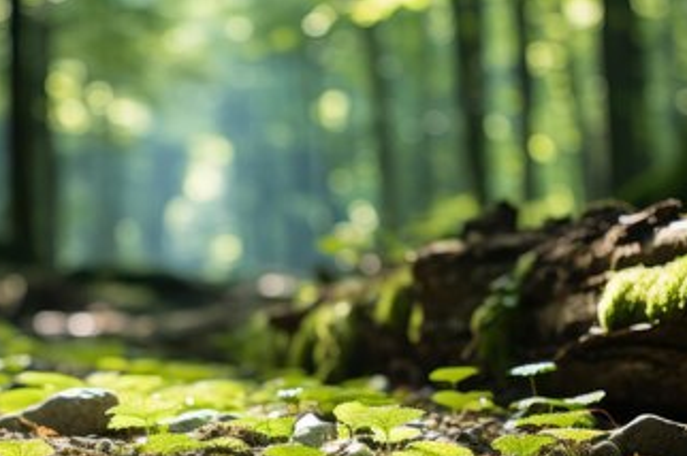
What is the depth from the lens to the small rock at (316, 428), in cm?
402.0
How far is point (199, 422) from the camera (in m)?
4.254
